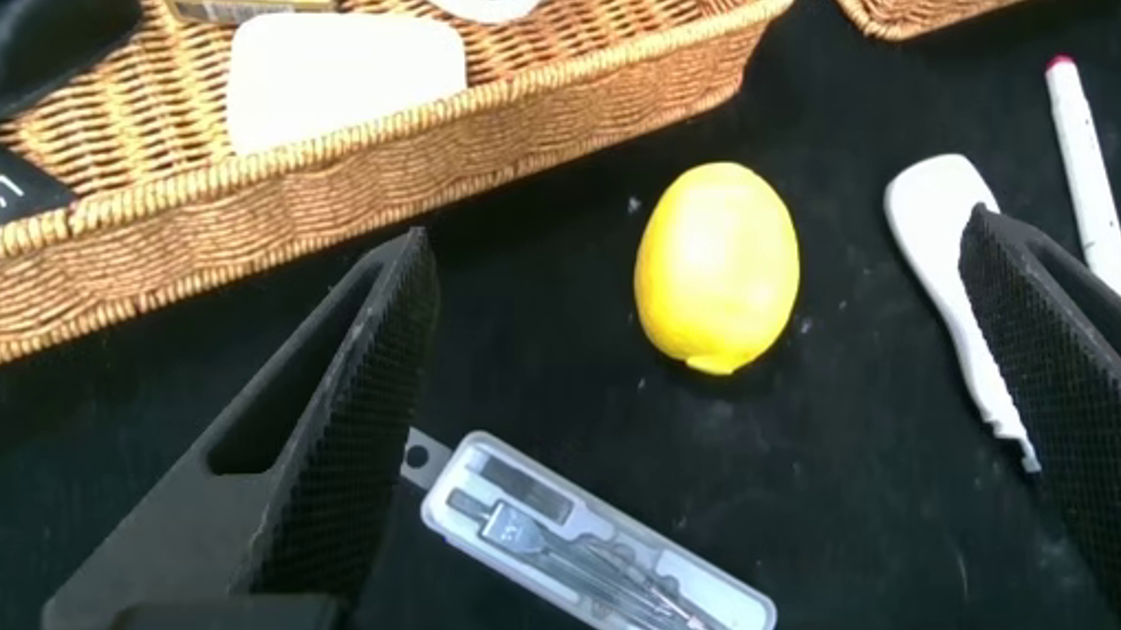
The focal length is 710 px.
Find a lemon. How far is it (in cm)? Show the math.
Position in the image: (716, 269)
Endpoints: (687, 365), (751, 171)
Size in pixels = √((751 − 687)² + (365 − 171)²) = 204 px
Actual size ≈ 7.6 cm
Distance = focal length × actual size ÷ size in pixels = 710 × 7.6 ÷ 204 = 26.5 cm
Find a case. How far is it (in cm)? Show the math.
Position in the image: (589, 556)
Endpoints: (570, 613), (626, 518)
Size in pixels = √((626 − 570)² + (613 − 518)²) = 110 px
Actual size ≈ 3.5 cm
Distance = focal length × actual size ÷ size in pixels = 710 × 3.5 ÷ 110 = 22.6 cm
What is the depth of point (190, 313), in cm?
25.4
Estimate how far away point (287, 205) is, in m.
0.23
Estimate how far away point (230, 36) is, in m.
0.29
